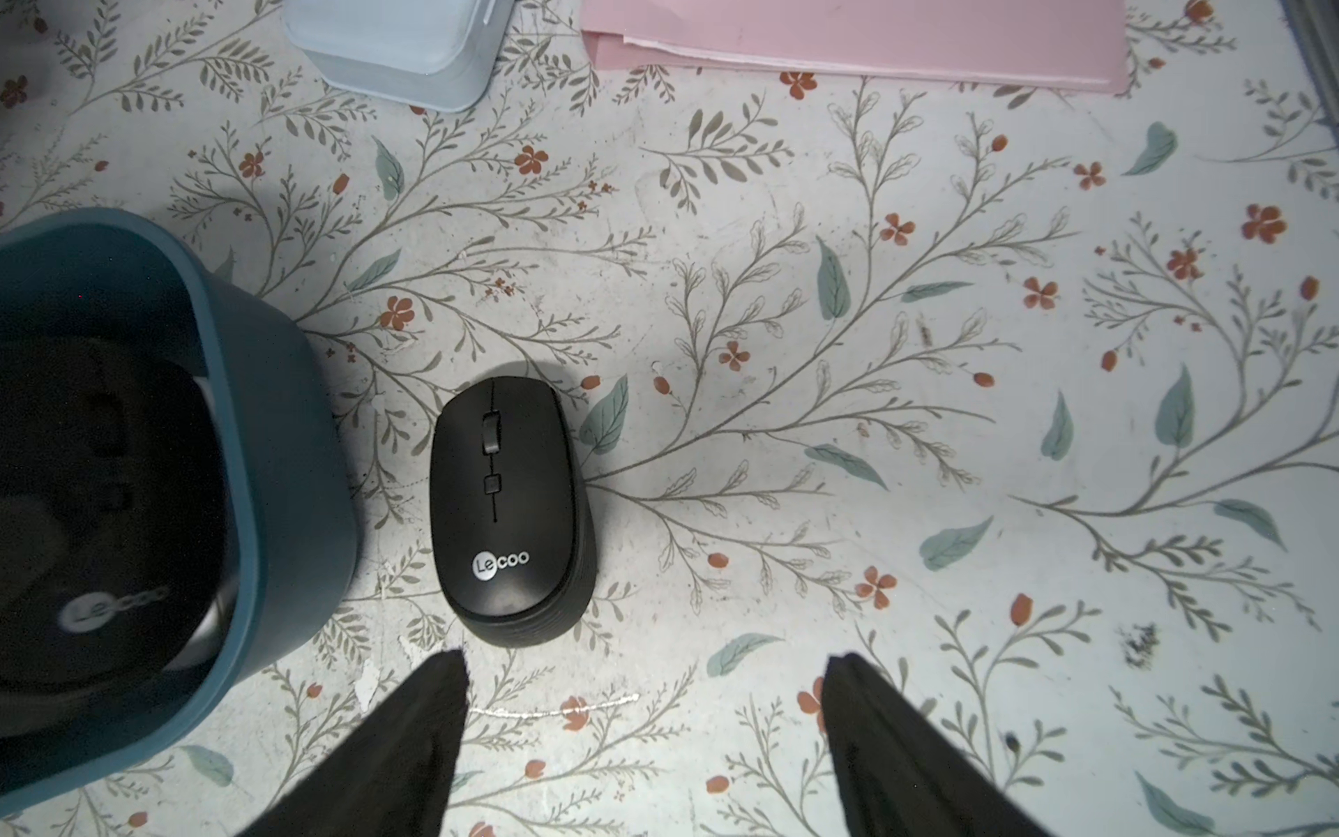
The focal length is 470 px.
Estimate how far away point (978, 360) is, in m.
0.20
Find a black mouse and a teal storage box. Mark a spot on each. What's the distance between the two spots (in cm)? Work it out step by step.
Black mouse: at (509, 510), depth ≈ 17.2 cm
Teal storage box: at (100, 274), depth ≈ 17.3 cm
Gap in the image plane ≈ 17.2 cm
Depth gap = 17.3 - 17.2 = 0.1 cm
Distance = sqrt(gap in the image plane^2 + depth gap^2) = sqrt(17.2^2 + 0.1^2) = 17.2 cm
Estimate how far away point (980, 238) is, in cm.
20.2
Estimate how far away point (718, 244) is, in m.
0.21
